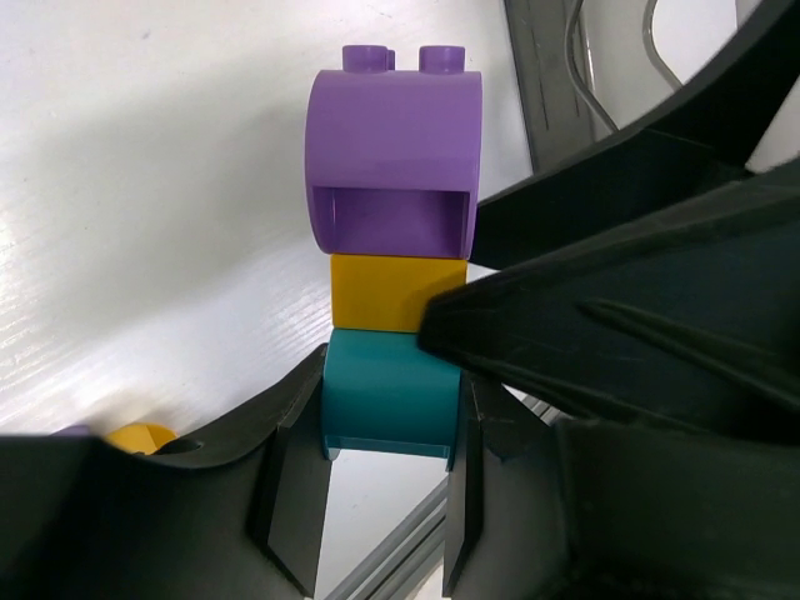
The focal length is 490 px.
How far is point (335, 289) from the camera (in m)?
0.114
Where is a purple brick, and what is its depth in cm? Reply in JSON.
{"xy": [393, 136], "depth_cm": 9.0}
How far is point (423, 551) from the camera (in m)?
0.294
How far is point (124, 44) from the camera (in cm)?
17.0
